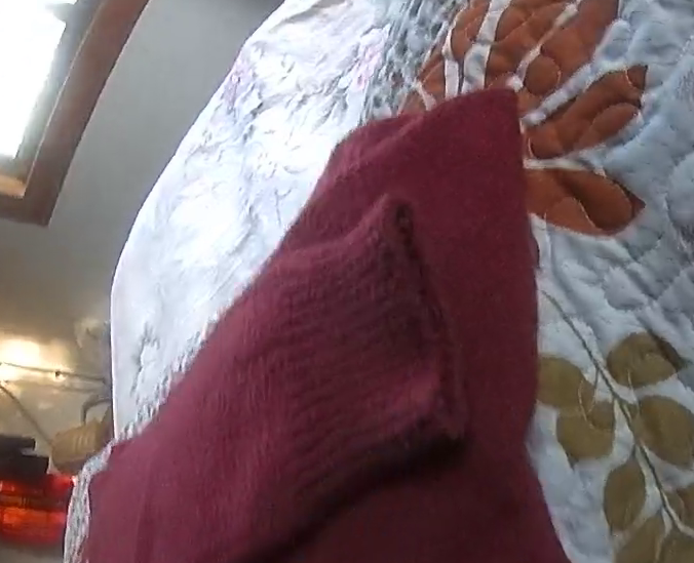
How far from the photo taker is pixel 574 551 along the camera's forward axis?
17.7 cm

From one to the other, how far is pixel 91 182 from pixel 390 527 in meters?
2.37

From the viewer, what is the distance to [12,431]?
8.903ft

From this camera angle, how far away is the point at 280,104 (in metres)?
1.00

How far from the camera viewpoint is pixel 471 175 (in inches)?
8.21

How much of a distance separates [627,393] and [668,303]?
35mm

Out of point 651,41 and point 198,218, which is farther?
point 198,218

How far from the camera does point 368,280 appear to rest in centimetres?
19.8

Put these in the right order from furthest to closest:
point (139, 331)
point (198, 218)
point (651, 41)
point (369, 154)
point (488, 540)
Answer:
point (139, 331), point (198, 218), point (369, 154), point (651, 41), point (488, 540)

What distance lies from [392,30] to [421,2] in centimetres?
3.6

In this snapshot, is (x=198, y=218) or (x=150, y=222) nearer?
(x=198, y=218)

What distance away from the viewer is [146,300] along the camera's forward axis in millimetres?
1417

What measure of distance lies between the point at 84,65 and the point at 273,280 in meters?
2.03

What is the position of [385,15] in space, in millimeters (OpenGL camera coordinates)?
(33, 367, -813)

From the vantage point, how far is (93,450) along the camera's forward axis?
108.71 inches

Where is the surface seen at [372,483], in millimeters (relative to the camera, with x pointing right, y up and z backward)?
(7, -62, -187)

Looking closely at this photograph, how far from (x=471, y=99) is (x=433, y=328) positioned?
89 mm

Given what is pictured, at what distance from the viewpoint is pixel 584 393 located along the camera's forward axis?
0.20 m

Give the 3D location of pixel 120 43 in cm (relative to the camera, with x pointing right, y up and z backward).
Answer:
(-76.5, 80.2, -187.7)

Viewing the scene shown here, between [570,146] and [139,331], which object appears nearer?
[570,146]

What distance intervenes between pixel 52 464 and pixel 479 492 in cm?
297.2

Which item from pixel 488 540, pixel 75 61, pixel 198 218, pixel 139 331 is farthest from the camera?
pixel 75 61

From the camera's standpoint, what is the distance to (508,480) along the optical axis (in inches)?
6.59
